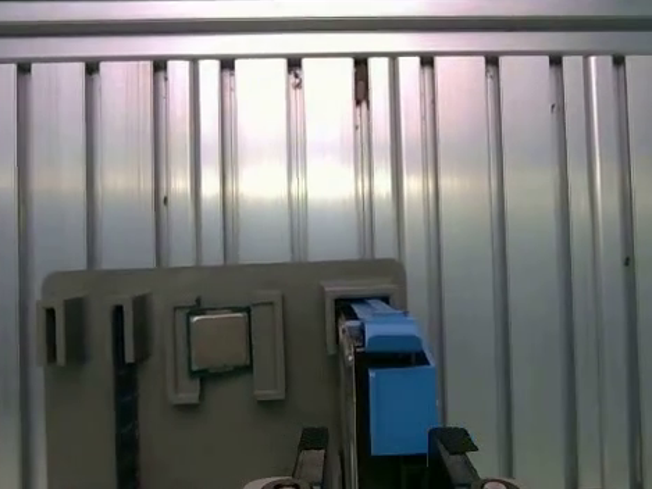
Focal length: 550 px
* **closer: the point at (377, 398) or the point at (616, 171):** the point at (377, 398)
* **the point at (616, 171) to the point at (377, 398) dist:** 250 millimetres
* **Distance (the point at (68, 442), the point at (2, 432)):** 44 millimetres
